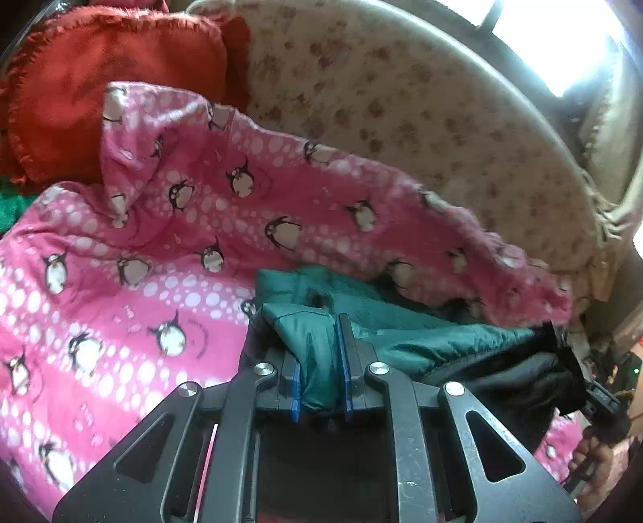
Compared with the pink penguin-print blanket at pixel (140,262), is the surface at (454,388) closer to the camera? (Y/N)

Y

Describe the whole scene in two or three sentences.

A pink blanket printed with penguins and pale dots is spread over a seat or sofa with a cream, floral-patterned back. A dark gripper reaches in from the bottom, with a bunched green and black cloth by its jaws. A red cushion sits at the upper left, and a hand is partly visible at the lower right.

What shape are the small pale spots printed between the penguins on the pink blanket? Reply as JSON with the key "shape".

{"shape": "round"}

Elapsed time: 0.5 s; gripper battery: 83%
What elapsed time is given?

The elapsed time given is 0.5 s.

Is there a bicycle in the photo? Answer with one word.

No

